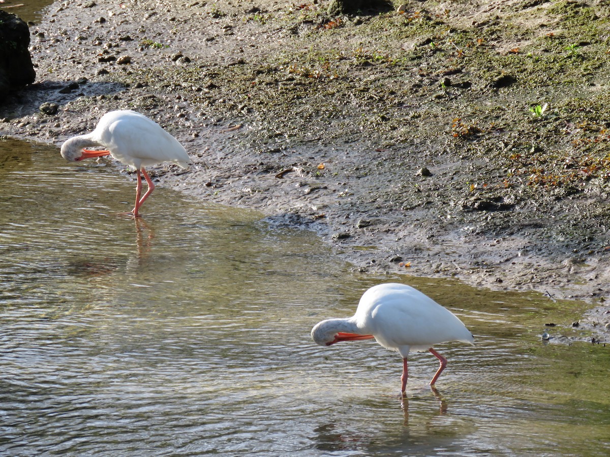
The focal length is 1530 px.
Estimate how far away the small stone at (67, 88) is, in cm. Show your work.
Opposite edges: (60, 93), (77, 83)
Physical span ≈ 28.8 cm
Apparent span = √((77 - 60)² + (93 - 83)²) = 20 px
Distance = focal length × physical span / apparent span = 1530 × 28.8 / 20 = 2203.2 cm
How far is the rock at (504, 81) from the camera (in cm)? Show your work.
Opposite edges: (490, 84), (516, 78)
Physical span ≈ 29.6 cm
Apparent span = √((516 - 490)² + (84 - 78)²) = 27 px
Distance = focal length × physical span / apparent span = 1530 × 29.6 / 27 = 1677.3 cm
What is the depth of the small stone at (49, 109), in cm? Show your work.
Opposite edges: (39, 107), (58, 109)
Physical span ≈ 26.3 cm
Apparent span = √((58 - 39)² + (109 - 107)²) = 19 px
Distance = focal length × physical span / apparent span = 1530 × 26.3 / 19 = 2117.8 cm
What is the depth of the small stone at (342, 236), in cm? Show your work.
Opposite edges: (331, 236), (350, 234)
Physical span ≈ 16.5 cm
Apparent span = √((350 - 331)² + (236 - 234)²) = 19 px
Distance = focal length × physical span / apparent span = 1530 × 16.5 / 19 = 1328.7 cm
